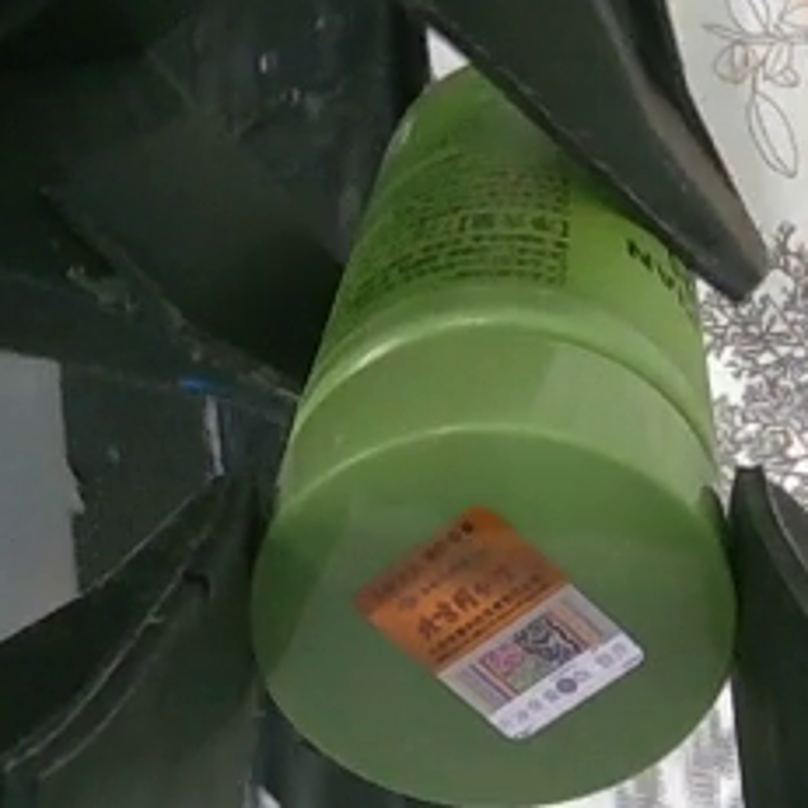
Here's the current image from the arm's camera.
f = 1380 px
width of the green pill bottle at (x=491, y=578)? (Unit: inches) 1.8 in
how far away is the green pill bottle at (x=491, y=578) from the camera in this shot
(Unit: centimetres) 13.2 cm, roughly.
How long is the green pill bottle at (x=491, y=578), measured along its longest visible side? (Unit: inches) I'd put the green pill bottle at (x=491, y=578) at 2.8 in.
